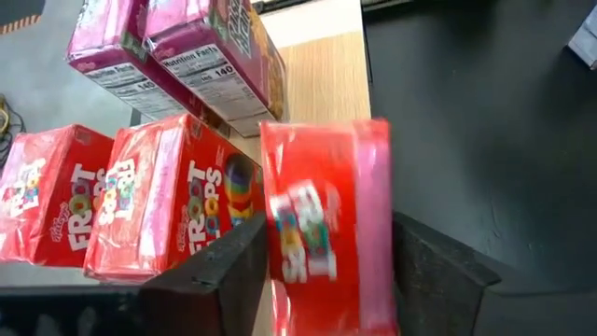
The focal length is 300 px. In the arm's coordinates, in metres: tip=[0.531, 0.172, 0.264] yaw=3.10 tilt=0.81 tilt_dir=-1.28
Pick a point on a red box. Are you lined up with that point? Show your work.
Red box: pixel (326, 232)
Spot straight below the gripper: (329, 223)
Error right in the picture ≈ 0.002 m
Error up in the picture ≈ -0.006 m
Picture right, in the arm's axes = (cos(yaw), sin(yaw)) = (cos(3.10), sin(3.10)) = (-0.999, 0.042)
Picture up, in the arm's axes = (-sin(yaw), cos(yaw)) = (-0.042, -0.999)
Move = error right * picture right + error up * picture up = 0.002 * (-0.999, 0.042) + (-0.006) * (-0.042, -0.999) = (-0.002, 0.006) m
Goal = tip + move = (0.531, 0.172) + (-0.002, 0.006) = (0.529, 0.178) m
Distance to move = sqrt((-0.002)^2 + 0.006^2) = 0.006 m
Lined up (within 0.02 m)? 0.006 < 0.02, so yes
